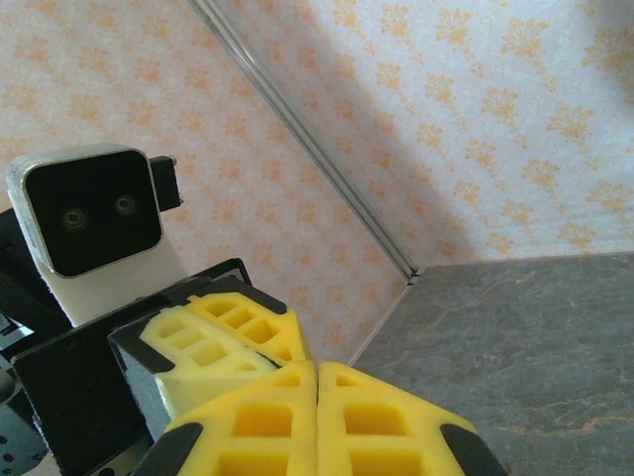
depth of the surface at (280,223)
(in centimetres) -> 86.0 centimetres from the camera.
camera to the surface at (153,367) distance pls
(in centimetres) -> The camera is 11.0 centimetres from the surface at (153,367).
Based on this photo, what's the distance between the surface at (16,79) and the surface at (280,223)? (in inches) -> It comes to 21.2 inches.
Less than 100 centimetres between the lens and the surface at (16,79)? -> Yes.
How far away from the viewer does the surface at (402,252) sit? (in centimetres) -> Close to 97.1 centimetres.
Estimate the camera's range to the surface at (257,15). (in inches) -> Approximately 29.9 inches.
